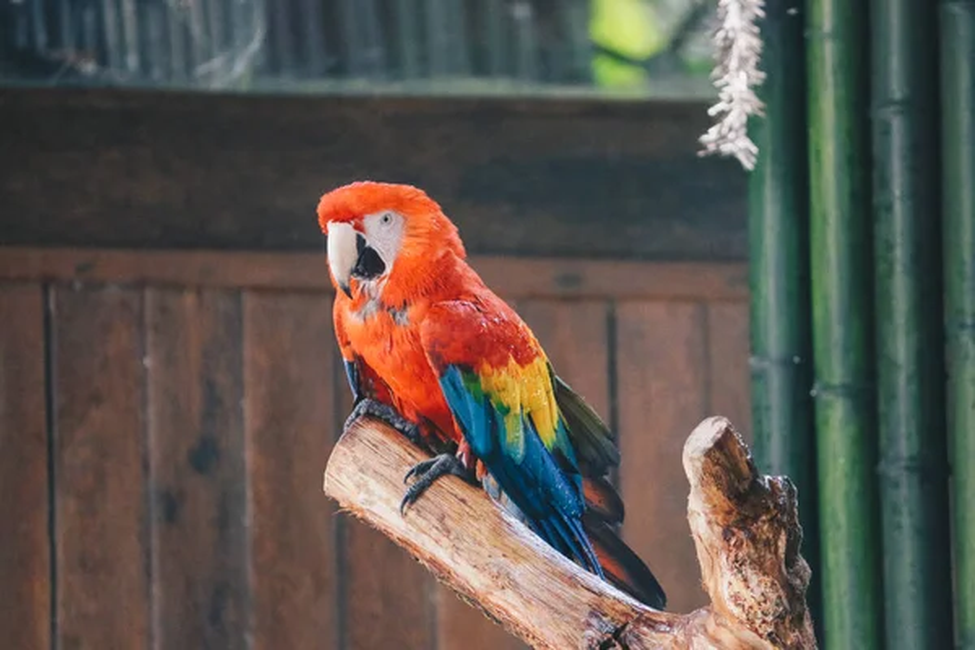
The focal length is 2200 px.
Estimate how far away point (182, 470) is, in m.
2.445
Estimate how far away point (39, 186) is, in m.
2.445
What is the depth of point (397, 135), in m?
2.459
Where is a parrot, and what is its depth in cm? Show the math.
Location: (470, 379)
Opposite edges: (327, 194), (652, 606)
Size in the image = sqrt((652 - 327)^2 + (606 - 194)^2) = 525 px
Real size: about 44.0 cm
Depth = focal length * real size / size in the image = 2200 * 44.0 / 525 = 184.4 cm
